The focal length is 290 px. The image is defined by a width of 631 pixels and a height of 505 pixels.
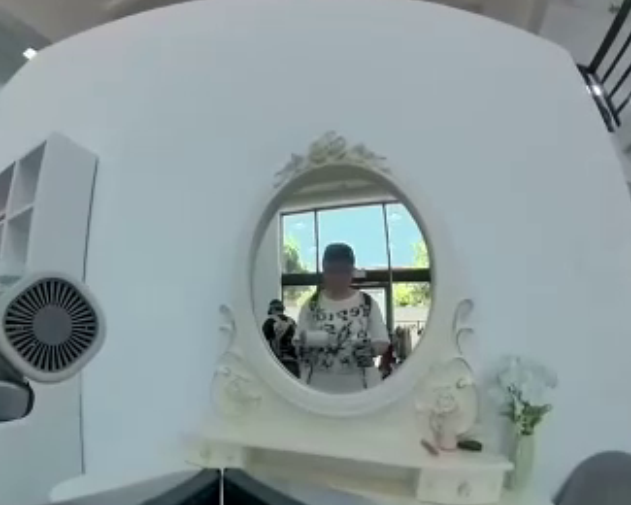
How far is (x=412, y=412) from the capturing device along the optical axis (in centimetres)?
61.2

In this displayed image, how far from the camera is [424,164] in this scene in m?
0.77

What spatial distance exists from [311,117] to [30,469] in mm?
1518

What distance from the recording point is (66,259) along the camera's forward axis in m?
0.87

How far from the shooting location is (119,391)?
764mm

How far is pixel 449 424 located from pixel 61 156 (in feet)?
5.01

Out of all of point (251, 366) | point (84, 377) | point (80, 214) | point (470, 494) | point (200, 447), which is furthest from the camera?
point (80, 214)

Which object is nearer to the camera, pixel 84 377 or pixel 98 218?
pixel 84 377

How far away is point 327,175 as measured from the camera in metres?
0.82

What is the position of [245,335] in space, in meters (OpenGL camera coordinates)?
(-0.172, -0.208, -0.712)

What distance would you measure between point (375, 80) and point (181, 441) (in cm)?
112.6

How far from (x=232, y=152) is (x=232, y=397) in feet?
2.38

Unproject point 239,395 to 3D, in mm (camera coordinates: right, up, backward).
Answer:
(-178, -360, -667)

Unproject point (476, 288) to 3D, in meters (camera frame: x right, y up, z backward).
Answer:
(0.366, -0.068, -0.668)

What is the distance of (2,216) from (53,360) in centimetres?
140.3

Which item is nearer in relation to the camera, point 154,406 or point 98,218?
point 154,406

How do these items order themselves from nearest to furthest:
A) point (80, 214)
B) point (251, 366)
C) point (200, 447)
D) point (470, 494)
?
point (470, 494)
point (200, 447)
point (251, 366)
point (80, 214)

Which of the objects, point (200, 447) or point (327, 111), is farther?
point (327, 111)

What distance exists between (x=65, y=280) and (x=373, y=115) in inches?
33.99

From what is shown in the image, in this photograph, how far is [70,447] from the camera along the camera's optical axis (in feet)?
2.27

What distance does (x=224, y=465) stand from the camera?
0.52 m

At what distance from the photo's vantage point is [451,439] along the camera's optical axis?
1.789ft

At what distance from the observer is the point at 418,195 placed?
745 millimetres
